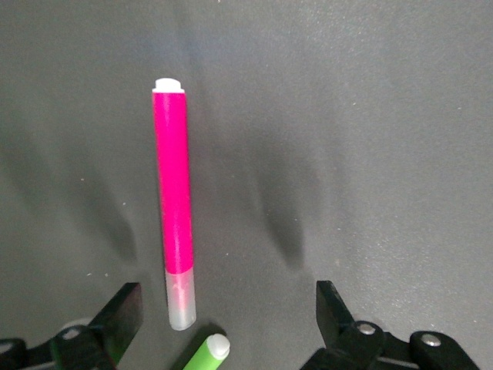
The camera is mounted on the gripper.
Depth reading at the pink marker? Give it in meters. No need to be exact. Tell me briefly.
About 0.13 m.
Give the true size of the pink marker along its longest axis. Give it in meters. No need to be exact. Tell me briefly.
Approximately 0.13 m.
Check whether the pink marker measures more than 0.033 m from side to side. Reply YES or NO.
NO
